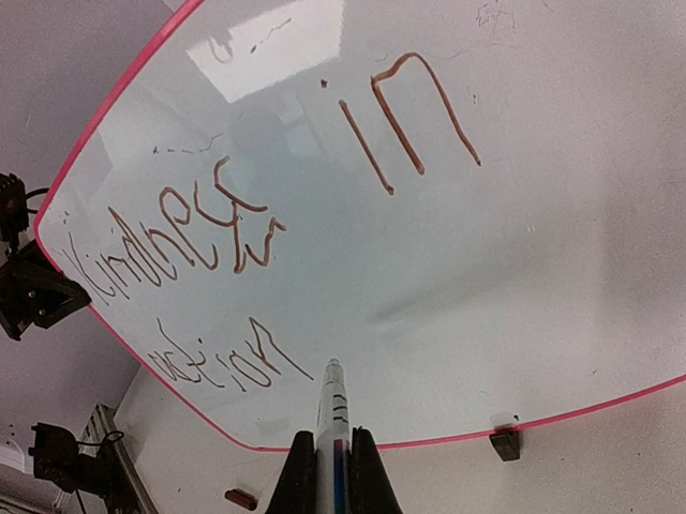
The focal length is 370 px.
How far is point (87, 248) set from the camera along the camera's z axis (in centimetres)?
22.5

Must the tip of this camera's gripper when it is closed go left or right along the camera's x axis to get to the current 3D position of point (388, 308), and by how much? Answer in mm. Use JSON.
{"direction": "right", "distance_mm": 24}

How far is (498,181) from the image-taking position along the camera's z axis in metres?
0.131

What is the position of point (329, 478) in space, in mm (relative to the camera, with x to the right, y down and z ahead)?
(-1, 49, 73)

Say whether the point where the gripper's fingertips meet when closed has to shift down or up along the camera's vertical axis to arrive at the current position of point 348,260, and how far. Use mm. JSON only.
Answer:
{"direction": "up", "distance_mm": 50}

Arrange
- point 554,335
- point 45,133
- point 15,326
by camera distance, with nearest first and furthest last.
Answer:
point 554,335 < point 15,326 < point 45,133

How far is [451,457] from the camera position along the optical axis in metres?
0.245

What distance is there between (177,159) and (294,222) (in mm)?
65

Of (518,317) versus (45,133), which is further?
(45,133)

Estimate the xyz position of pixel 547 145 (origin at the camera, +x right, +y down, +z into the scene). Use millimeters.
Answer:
(78, -42, 117)

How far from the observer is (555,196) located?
12.7 cm

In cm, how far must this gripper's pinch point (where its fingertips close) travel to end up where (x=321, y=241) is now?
9.6

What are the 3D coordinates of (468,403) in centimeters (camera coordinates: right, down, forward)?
(8.5, 9.2, 21.1)

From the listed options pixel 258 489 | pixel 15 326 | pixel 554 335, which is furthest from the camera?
pixel 258 489

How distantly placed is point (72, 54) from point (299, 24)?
0.699 metres

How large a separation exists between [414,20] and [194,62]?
0.295 ft

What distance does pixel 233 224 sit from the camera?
0.177 meters

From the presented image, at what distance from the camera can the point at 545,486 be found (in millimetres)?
191

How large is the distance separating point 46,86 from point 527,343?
2.608 ft

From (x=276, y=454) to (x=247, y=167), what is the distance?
30.8 cm

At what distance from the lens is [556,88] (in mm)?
105

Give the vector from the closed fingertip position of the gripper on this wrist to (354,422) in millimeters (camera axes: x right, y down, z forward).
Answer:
(12, 70, 161)

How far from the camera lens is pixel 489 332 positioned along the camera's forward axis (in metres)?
0.174

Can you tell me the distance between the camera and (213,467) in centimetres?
38.2

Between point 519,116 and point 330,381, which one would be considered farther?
point 330,381

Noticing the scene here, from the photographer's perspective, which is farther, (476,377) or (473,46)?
(476,377)

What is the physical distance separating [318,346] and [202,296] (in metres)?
0.078
